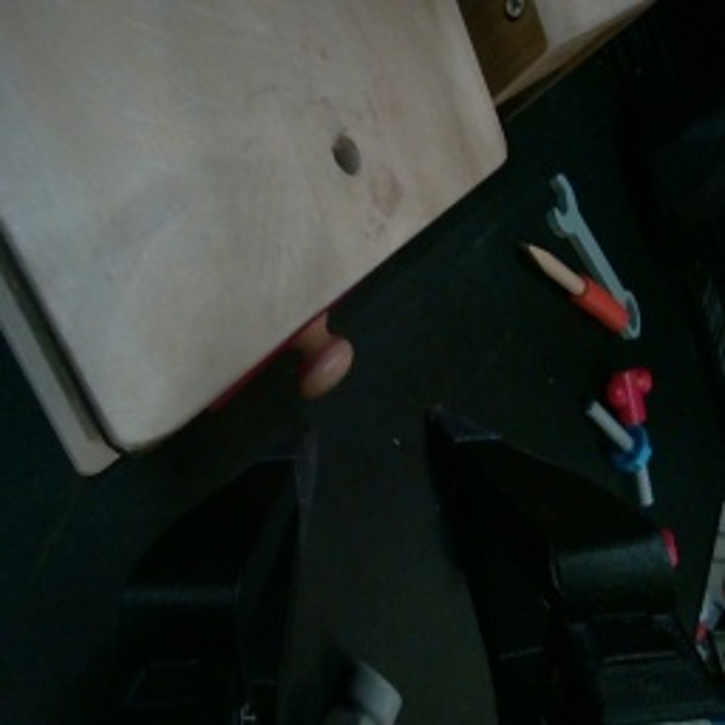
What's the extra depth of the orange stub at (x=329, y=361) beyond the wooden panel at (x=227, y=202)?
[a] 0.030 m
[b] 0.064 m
[b]

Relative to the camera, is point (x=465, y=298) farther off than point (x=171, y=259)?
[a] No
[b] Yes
[b]

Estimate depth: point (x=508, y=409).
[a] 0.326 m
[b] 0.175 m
[a]

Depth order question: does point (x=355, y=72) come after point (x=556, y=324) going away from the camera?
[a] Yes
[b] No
[b]

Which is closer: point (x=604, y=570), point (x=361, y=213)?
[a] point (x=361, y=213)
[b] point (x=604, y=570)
[b]

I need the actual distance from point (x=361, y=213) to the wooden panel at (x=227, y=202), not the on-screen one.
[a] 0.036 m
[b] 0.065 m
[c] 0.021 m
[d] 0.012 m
[a]

